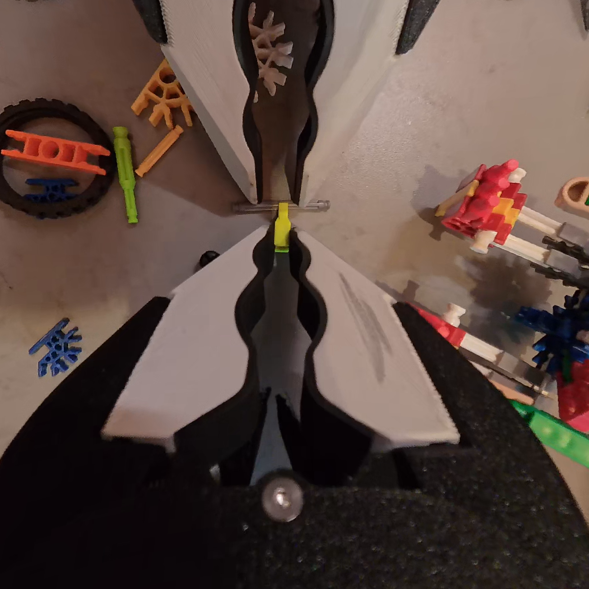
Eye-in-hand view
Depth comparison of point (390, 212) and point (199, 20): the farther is point (390, 212).
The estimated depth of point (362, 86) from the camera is 102 mm.
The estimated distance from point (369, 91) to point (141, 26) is 102 mm.
